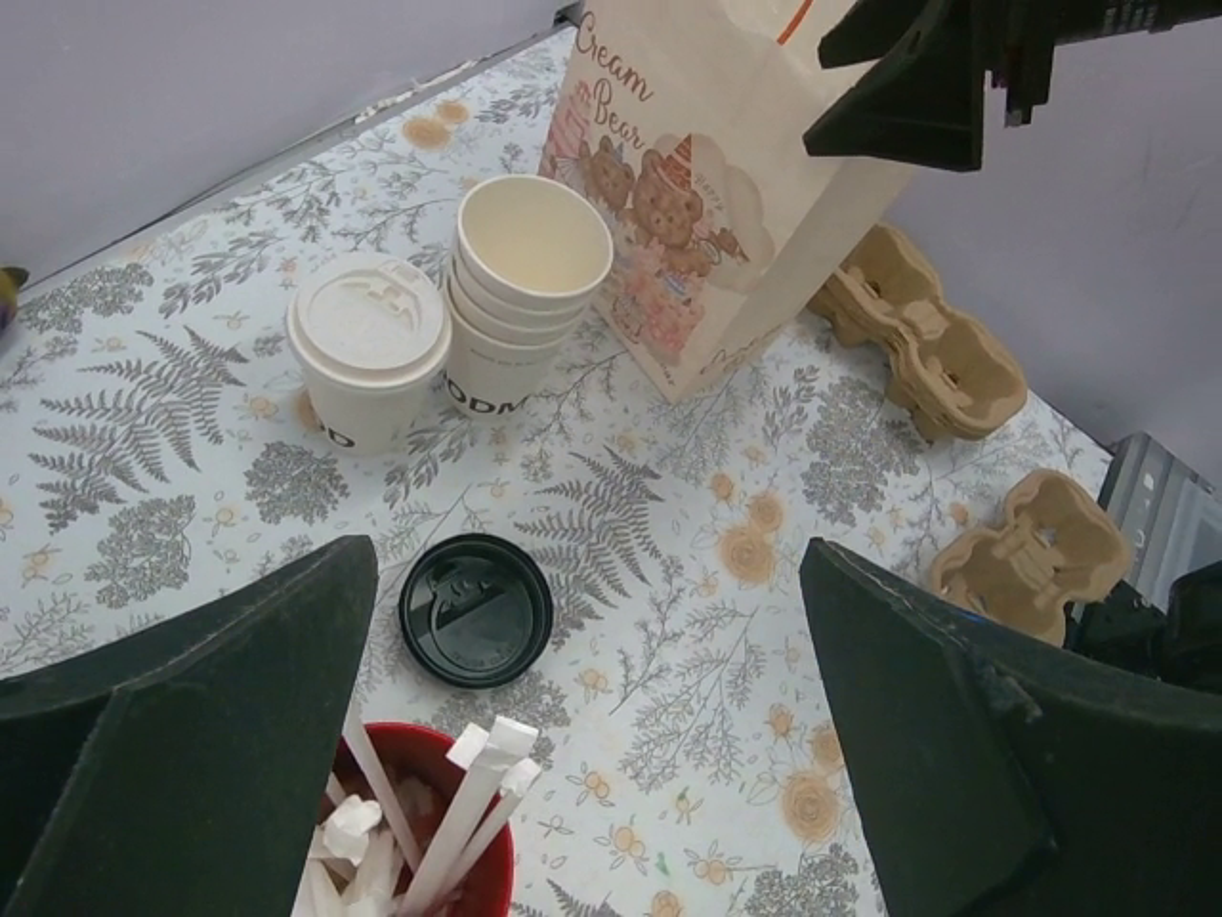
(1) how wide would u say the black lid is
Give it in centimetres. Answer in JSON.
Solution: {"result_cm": 9.3}
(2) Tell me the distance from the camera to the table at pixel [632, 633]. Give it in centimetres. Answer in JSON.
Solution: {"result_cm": 49.7}
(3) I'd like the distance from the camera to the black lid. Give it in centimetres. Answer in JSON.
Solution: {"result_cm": 45.6}
